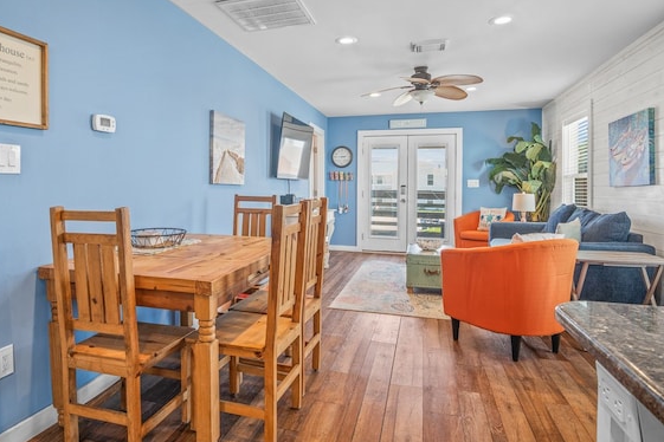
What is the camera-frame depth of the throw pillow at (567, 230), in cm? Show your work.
Edges: (556, 231), (581, 231)
Real size across the view ≈ 22.4 cm
Size in the image = 581 - 556 = 25 px
Focal length ≈ 420 px
Depth = focal length × real size / size in the image = 420 × 22.4 / 25 = 376.3 cm
